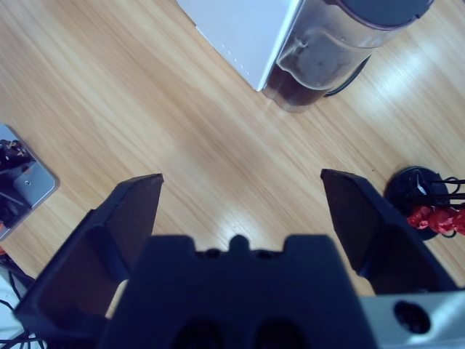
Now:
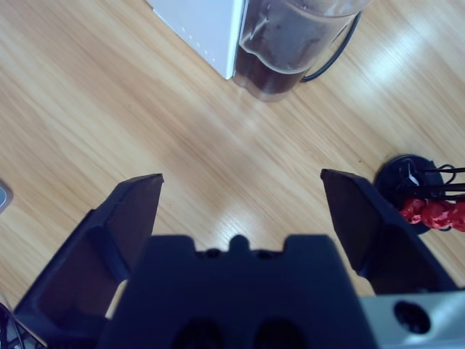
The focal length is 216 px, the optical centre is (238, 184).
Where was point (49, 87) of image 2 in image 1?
[99, 89]
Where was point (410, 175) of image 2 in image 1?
[419, 185]
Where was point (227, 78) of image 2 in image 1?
[258, 90]
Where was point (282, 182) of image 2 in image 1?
[302, 185]
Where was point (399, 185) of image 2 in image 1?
[408, 193]
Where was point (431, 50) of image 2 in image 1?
[439, 72]
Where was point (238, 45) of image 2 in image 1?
[275, 63]
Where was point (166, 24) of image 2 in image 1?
[206, 40]
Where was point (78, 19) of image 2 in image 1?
[128, 31]
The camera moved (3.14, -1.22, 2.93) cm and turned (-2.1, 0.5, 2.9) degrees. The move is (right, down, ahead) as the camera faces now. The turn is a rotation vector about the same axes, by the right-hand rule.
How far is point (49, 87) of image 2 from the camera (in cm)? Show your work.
Match in image 1: (99, 89)
Lens distortion: too large to triangulate
Depth by eye ≈ 25.1 cm
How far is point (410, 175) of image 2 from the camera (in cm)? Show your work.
Match in image 1: (419, 185)
Lens distortion: small
Without the rotation = (419, 185) rotated by (2.1, -0.5, -2.9) degrees = (416, 168)
Disparity in y = 168 − 175 = -7 px, too small to triangulate
Depth by eye ≈ 29.0 cm
